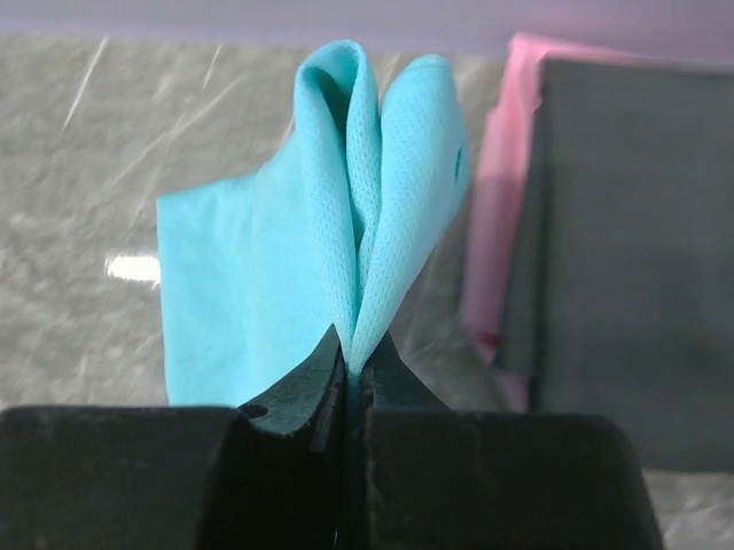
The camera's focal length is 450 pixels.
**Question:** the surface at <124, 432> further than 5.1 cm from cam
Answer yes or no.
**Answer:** no

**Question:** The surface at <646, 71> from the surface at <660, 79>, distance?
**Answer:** around 0.8 cm

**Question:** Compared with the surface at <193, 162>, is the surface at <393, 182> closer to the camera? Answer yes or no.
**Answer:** yes

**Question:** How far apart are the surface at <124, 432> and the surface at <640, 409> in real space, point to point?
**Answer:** around 24.6 cm

